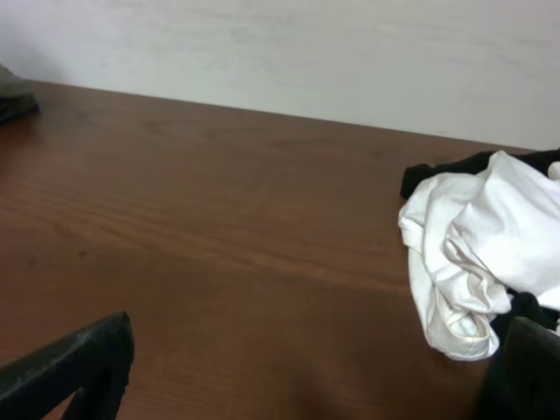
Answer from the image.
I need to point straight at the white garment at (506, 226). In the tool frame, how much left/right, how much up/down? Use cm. 13.9cm to the right, 5.7cm down.
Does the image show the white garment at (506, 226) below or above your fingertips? Above.
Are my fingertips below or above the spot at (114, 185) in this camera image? Below.
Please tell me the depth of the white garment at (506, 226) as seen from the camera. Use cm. About 28.0cm.
